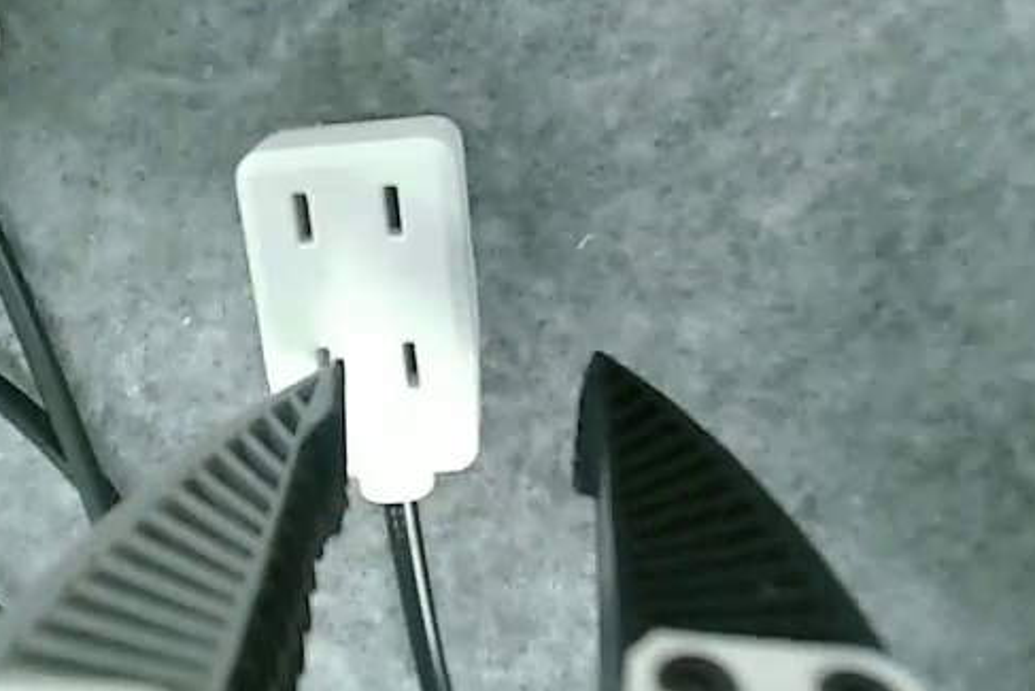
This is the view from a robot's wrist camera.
Input: What length does the white plastic outlet block @ (355, 256) have in millimeters?
Output: The real-world length of the white plastic outlet block @ (355, 256) comes to approximately 62 mm.
Input: Would the white plastic outlet block @ (355, 256) make it through a 20 mm-wide passage?
Output: No.
Input: Estimate the camera's range to the springy black lead @ (415, 628). Report lengths in millimeters.
Output: From the lens, the springy black lead @ (415, 628) is about 179 mm away.
